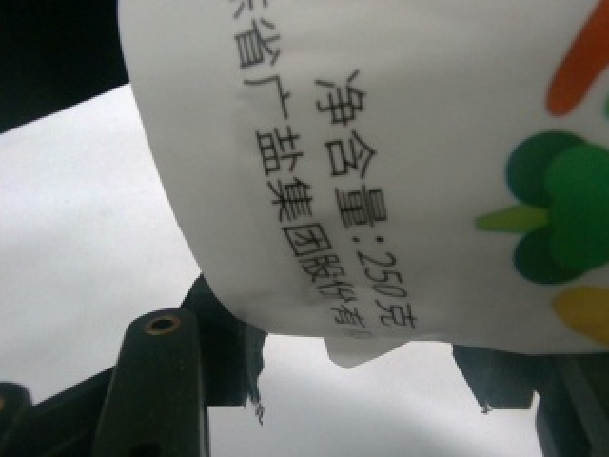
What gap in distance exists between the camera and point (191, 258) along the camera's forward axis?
0.215m

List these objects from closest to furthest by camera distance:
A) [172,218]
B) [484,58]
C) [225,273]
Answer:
[484,58] → [225,273] → [172,218]

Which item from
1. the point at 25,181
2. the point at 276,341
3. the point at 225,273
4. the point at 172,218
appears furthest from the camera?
the point at 25,181

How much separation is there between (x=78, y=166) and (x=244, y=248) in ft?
0.885

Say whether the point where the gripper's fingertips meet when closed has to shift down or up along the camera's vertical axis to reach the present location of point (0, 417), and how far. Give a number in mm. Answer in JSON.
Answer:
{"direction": "down", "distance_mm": 19}

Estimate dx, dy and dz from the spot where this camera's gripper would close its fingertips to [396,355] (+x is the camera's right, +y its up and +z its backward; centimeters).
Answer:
(2.6, -4.5, -5.5)

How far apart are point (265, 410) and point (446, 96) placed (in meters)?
0.137

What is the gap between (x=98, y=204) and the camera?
0.254 meters

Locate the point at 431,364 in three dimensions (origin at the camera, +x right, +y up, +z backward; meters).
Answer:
(0.050, -0.054, -0.163)

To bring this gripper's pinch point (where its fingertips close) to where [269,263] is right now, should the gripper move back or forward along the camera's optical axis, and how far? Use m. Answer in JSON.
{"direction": "back", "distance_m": 0.047}

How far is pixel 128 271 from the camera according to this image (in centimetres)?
20.9

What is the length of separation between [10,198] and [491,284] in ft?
0.968

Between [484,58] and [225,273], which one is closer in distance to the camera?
[484,58]

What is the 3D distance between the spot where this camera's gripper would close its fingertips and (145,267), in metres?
0.135

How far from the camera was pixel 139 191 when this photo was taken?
0.262m

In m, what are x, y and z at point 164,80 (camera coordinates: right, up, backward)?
(-0.019, 0.020, -0.056)

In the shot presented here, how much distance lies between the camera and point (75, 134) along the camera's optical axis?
324mm

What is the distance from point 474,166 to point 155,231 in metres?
0.210

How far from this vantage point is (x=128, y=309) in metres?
0.191

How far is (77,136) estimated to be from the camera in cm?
32.1

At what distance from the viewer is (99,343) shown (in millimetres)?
178

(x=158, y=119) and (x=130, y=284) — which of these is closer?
(x=158, y=119)

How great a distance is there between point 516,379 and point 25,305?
0.208 metres

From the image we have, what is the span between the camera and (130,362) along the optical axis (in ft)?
0.209

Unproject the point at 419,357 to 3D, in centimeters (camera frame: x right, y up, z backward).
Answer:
(4.7, -5.2, -16.5)

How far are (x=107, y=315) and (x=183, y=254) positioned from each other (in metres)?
0.046

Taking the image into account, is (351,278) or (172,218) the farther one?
(172,218)
